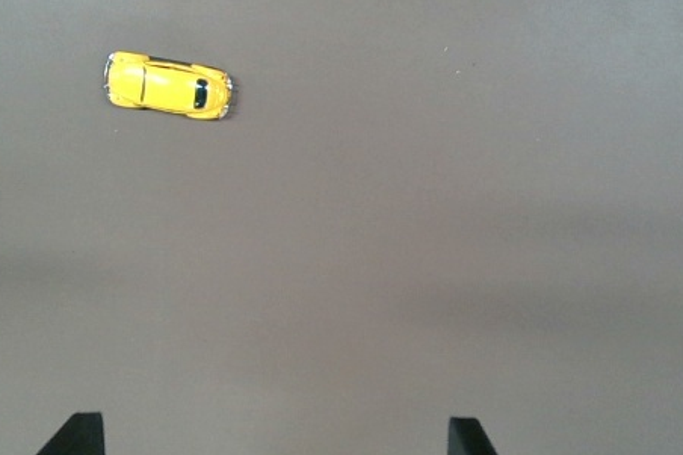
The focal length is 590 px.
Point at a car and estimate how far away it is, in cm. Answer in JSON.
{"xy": [169, 85], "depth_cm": 49.7}
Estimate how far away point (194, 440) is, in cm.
63.0
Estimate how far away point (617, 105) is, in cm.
53.2
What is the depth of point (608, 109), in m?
0.534
